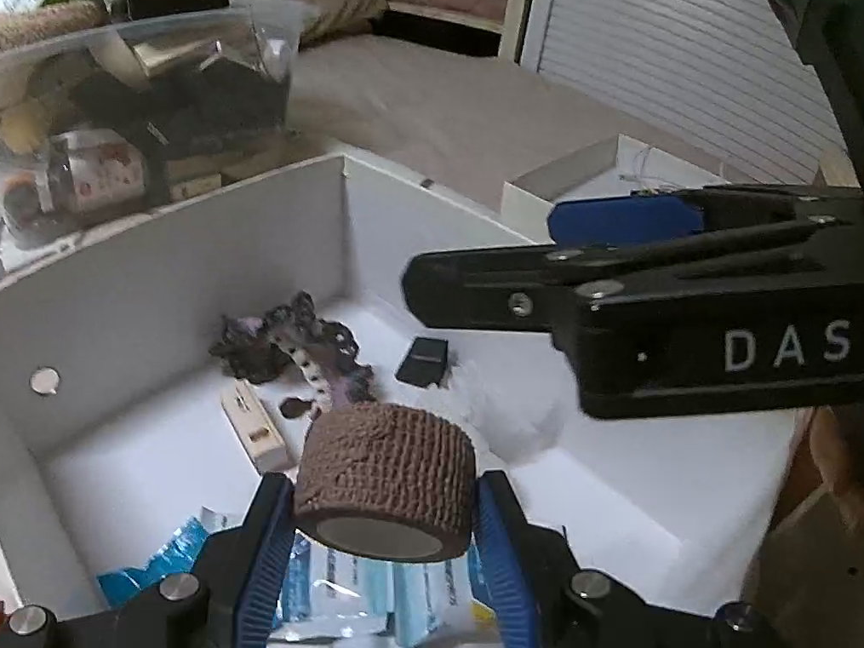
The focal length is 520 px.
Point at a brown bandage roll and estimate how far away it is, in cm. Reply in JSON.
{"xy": [386, 474], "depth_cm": 10.5}
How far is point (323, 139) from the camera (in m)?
0.621
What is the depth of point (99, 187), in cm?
44.9
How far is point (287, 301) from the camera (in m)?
0.364
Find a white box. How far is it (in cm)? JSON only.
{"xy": [88, 474], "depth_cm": 26.9}
